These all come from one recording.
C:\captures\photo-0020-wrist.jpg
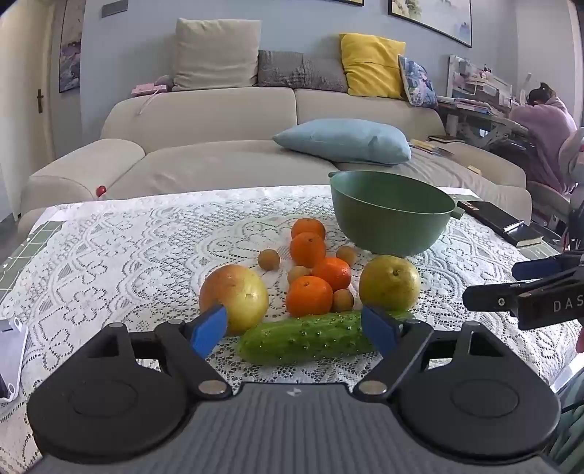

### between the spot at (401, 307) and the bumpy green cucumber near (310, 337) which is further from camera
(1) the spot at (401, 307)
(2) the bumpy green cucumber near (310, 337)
(1)

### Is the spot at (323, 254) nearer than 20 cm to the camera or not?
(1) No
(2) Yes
(1)

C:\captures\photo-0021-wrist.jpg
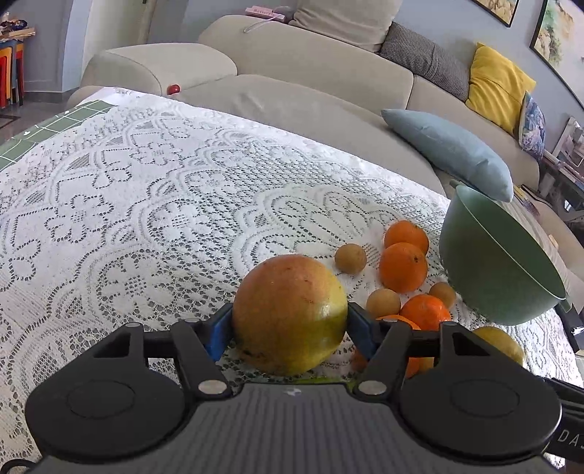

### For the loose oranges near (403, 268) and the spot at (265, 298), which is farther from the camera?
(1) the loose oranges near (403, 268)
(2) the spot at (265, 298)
(1)

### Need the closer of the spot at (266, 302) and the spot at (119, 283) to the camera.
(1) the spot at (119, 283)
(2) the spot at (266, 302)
(2)

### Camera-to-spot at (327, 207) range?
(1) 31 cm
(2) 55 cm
(1)

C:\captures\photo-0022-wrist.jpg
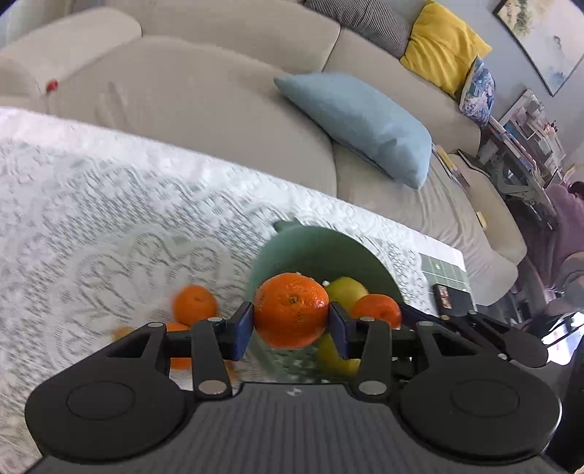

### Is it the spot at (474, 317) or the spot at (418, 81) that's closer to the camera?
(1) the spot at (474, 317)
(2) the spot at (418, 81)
(1)

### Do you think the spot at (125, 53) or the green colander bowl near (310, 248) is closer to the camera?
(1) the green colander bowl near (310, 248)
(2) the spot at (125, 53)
(1)

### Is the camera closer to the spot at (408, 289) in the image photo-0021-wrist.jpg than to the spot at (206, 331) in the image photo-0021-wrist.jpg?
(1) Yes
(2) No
(2)

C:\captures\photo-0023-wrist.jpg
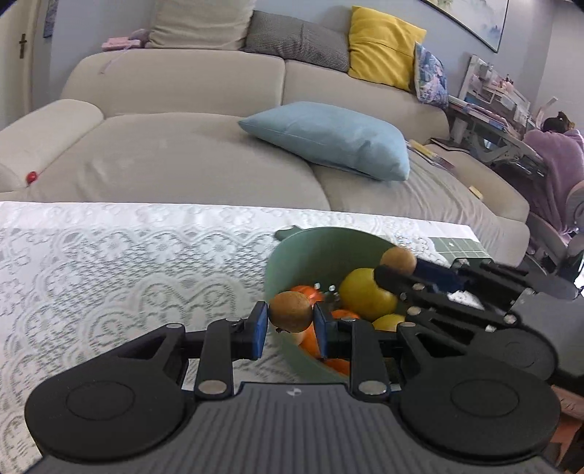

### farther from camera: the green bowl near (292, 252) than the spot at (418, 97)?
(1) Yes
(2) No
(2)

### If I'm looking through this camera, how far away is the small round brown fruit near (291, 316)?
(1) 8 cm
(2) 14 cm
(2)

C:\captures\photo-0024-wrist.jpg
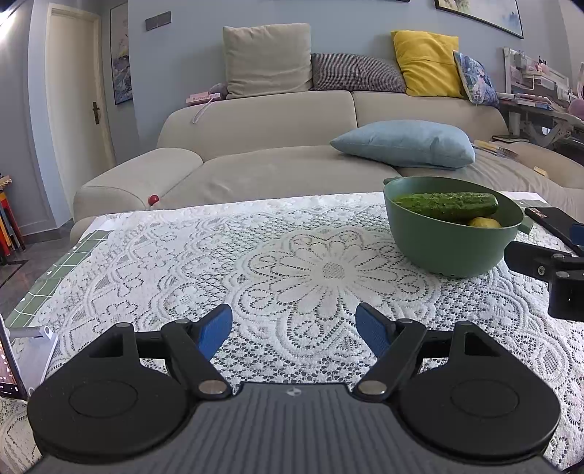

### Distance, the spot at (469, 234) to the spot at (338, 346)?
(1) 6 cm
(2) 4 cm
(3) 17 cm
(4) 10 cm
(3)

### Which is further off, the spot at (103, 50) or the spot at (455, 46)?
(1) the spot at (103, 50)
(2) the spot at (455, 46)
(1)

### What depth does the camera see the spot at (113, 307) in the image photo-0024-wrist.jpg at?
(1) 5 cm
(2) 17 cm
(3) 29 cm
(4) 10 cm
(3)

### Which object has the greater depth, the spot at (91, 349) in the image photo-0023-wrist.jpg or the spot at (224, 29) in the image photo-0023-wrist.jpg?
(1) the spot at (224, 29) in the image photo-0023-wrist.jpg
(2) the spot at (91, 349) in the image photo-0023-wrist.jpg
(1)

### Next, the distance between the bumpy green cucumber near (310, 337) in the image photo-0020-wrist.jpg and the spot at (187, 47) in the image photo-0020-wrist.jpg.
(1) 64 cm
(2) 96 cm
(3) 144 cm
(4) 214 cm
(3)

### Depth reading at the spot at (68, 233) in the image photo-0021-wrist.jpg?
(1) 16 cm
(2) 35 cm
(1)

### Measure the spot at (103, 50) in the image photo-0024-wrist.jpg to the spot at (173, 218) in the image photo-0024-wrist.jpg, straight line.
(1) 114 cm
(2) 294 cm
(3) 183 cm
(2)

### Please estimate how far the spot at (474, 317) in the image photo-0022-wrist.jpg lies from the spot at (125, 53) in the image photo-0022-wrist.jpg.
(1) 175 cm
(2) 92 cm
(2)

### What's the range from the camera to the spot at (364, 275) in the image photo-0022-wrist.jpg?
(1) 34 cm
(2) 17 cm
(1)

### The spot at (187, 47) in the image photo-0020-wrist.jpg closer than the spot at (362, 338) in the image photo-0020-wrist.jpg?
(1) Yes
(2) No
(2)

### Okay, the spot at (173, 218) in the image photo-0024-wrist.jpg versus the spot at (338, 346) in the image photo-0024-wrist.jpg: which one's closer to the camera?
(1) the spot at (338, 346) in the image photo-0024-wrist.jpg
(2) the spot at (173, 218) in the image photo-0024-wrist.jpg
(1)

